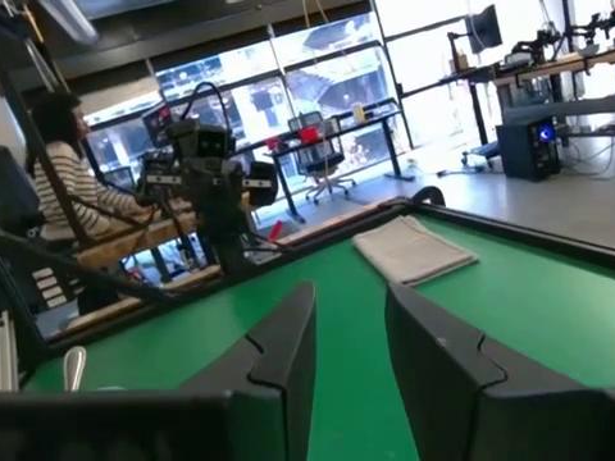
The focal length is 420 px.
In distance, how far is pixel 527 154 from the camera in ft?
8.20

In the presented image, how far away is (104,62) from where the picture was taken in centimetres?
340.5

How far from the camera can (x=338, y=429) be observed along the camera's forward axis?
0.32 meters

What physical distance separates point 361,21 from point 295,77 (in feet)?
2.64

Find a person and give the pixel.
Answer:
(68, 167)

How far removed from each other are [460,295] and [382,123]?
346.8 centimetres

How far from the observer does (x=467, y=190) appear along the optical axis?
2810mm

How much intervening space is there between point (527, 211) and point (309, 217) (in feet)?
5.45

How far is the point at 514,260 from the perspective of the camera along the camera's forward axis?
46.2 centimetres

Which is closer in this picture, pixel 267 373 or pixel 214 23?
pixel 267 373

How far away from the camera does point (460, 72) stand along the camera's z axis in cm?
305.1

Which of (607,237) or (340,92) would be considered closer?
(607,237)

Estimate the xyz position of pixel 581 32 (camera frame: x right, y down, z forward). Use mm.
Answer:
(1635, -1182, 2417)

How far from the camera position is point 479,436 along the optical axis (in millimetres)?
61

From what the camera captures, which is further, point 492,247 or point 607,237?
point 607,237

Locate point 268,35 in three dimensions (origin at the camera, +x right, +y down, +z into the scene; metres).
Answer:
(-0.336, -1.696, 3.634)

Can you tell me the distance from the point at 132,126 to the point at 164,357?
3466mm

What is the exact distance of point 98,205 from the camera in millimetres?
1674
